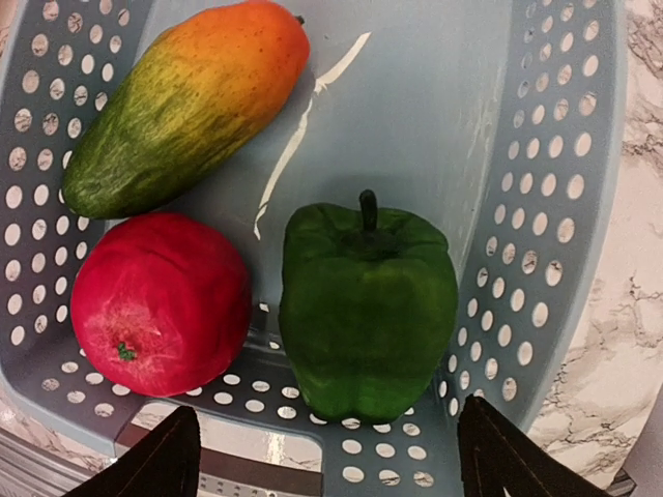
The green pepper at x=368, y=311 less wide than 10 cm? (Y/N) Y
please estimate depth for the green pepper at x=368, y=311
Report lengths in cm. 11.0
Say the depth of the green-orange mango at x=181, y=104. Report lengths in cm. 10.5
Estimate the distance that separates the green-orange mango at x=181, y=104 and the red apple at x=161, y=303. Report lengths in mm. 66
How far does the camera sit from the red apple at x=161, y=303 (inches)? 4.2
